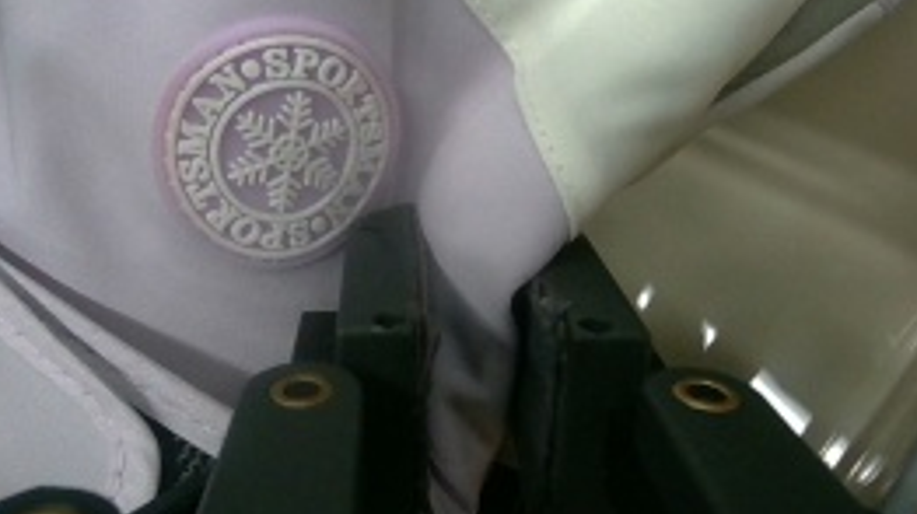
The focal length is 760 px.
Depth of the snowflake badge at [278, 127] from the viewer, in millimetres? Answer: About 90 mm
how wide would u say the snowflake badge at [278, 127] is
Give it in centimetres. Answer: About 2.8 cm
